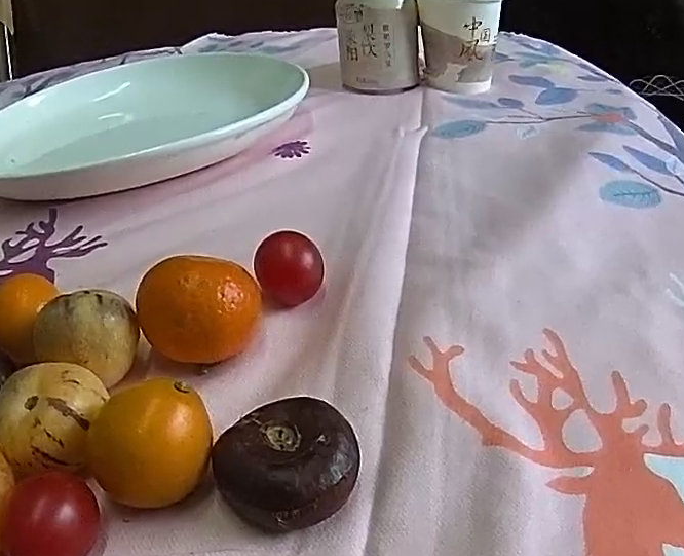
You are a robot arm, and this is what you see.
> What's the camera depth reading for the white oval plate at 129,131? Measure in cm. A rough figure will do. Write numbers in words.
Forty-five centimetres.
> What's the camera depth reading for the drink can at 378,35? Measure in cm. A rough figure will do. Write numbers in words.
Forty-eight centimetres.
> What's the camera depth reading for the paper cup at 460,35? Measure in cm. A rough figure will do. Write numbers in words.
Forty-seven centimetres.
